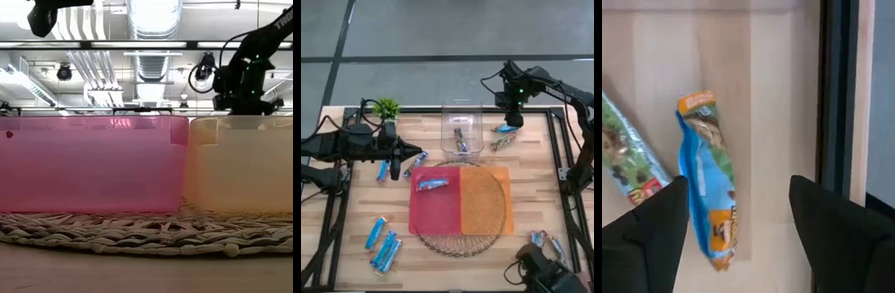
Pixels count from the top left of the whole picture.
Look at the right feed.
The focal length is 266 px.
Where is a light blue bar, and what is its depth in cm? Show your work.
Pixel: (709, 187)
Endpoints: (687, 94), (729, 263)
Apparent size = √((729 − 687)² + (263 − 94)²) = 174 px
True size ≈ 12.7 cm
Depth = focal length × true size / apparent size = 266 × 12.7 / 174 = 19.4 cm
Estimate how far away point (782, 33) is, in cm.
20.2
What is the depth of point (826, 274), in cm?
8.0
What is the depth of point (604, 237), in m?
0.059
